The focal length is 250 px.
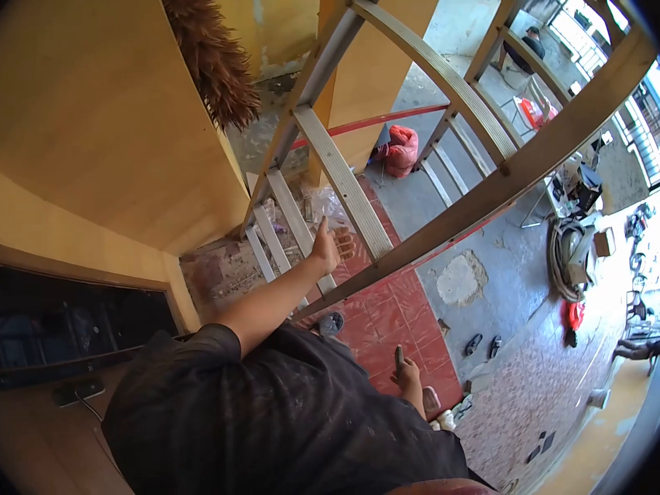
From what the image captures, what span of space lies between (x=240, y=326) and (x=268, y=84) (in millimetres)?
1994

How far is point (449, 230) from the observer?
300 millimetres

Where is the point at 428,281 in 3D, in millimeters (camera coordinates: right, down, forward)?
(669, 233, 1616)

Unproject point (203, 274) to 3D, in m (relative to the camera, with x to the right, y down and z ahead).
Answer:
(-0.793, 0.174, 1.445)

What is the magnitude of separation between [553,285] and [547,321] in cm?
35.1

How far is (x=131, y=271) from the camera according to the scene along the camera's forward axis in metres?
0.825

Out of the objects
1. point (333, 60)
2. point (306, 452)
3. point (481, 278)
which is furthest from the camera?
point (481, 278)

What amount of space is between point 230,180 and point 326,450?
3.136ft

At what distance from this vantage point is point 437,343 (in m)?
1.509

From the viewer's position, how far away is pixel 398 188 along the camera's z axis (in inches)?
69.11

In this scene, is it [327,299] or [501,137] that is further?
[327,299]

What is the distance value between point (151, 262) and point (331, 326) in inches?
40.43

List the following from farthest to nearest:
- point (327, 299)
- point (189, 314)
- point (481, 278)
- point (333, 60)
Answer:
1. point (481, 278)
2. point (189, 314)
3. point (327, 299)
4. point (333, 60)

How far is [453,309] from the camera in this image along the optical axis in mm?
1587

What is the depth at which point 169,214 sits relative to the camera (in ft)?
2.824

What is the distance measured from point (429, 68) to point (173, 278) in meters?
1.520

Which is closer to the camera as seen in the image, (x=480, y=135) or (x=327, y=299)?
(x=480, y=135)

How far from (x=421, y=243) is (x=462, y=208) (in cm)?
9.2

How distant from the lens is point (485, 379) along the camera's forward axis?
1.485 m

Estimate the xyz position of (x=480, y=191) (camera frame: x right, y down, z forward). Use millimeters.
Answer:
(171, -62, 244)

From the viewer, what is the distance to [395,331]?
1489 mm

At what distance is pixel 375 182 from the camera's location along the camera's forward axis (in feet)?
5.668

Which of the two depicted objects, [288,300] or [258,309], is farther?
[288,300]
